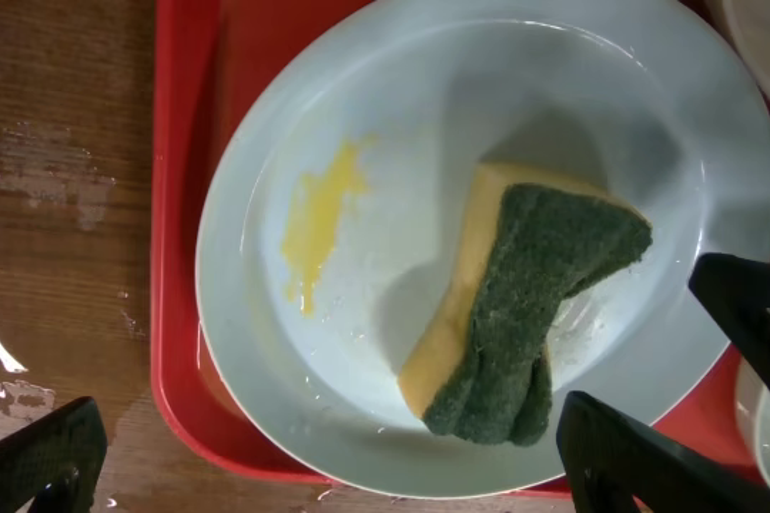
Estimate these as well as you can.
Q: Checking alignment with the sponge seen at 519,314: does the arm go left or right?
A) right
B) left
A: A
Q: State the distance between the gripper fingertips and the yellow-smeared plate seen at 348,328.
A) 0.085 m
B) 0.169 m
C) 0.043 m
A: A
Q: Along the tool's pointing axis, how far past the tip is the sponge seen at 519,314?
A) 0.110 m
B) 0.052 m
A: B
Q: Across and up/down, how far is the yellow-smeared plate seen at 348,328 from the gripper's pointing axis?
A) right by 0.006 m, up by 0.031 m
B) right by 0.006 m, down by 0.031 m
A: B
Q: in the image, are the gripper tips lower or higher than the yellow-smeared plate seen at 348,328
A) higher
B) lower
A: B
